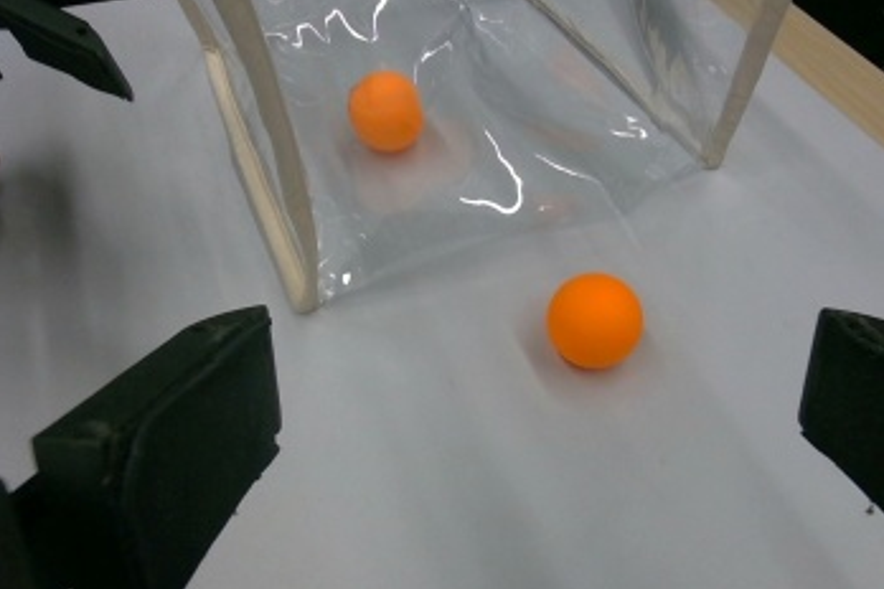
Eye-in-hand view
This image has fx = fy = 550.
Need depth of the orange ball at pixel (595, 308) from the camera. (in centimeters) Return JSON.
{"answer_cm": 22.0}

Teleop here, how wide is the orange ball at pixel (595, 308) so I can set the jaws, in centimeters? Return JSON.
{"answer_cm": 3.8}

